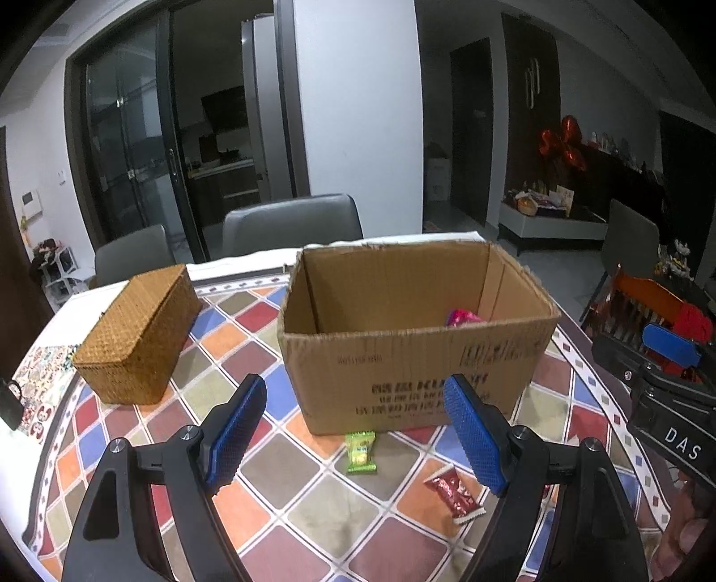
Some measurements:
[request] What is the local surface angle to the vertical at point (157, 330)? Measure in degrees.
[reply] 1 degree
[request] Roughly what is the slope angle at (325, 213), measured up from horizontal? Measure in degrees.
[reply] 62 degrees
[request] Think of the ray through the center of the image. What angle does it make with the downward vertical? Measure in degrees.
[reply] 56 degrees
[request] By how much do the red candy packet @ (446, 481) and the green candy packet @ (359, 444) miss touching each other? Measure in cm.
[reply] 4.9 centimetres
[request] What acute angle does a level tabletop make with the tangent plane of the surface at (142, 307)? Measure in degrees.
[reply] 0 degrees
